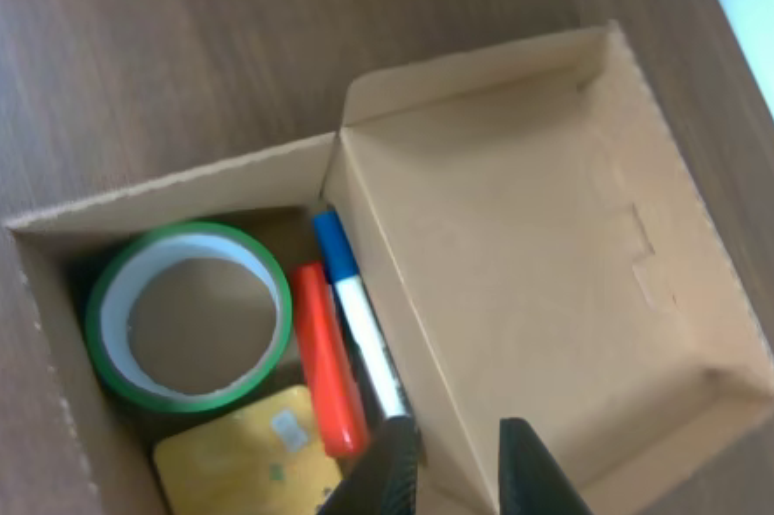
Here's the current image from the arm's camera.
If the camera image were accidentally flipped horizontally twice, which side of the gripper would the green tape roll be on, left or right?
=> Left.
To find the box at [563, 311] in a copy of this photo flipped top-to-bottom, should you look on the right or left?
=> Right.
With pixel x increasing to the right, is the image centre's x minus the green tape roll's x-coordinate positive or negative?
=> Positive.
